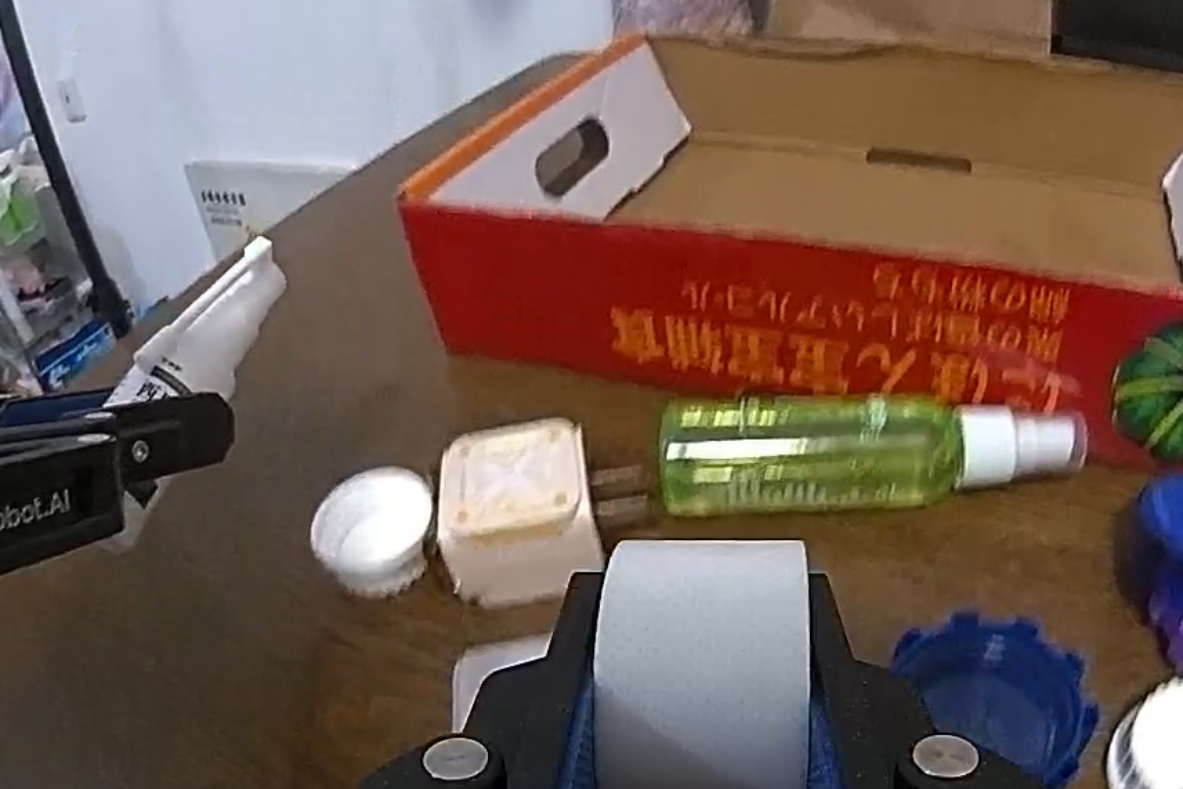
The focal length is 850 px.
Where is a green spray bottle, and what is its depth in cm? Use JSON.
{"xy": [810, 455], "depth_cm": 23.9}
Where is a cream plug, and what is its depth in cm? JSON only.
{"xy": [513, 510], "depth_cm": 22.1}
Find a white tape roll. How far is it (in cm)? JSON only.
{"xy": [706, 669], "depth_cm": 9.1}
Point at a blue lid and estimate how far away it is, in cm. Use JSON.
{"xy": [997, 704], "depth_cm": 18.8}
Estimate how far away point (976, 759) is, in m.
0.074
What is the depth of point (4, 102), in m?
1.249
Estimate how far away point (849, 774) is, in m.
0.073
